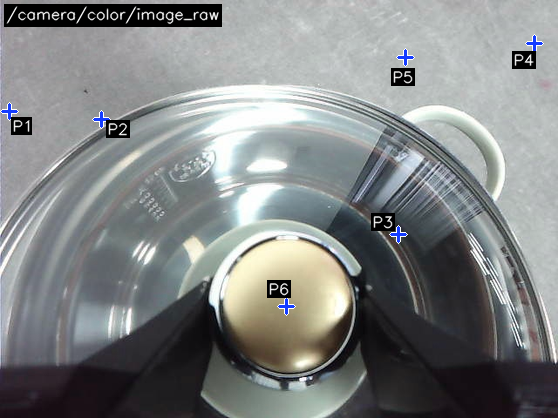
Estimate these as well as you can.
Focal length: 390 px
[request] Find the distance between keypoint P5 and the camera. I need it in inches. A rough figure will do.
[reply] 15
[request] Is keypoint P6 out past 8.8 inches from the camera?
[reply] No.
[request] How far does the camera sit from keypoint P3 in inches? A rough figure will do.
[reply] 8
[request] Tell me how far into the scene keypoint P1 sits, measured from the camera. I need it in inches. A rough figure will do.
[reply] 14
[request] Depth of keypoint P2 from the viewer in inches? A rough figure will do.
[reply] 14
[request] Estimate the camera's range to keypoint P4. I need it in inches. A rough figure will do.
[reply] 16
